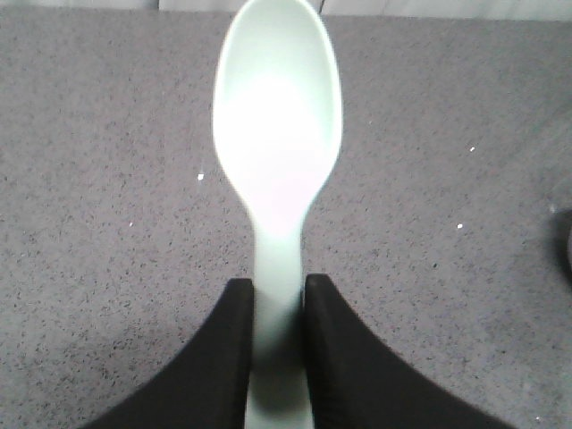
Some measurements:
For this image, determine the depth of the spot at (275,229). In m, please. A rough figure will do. Approx. 0.12 meters
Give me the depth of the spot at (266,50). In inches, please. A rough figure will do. Approx. 6 inches
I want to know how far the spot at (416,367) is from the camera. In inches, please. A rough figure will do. Approx. 16 inches
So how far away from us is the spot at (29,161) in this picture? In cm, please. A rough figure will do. Approx. 43 centimeters
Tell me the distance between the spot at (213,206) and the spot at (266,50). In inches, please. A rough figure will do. Approx. 12 inches
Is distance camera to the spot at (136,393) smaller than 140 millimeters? Yes
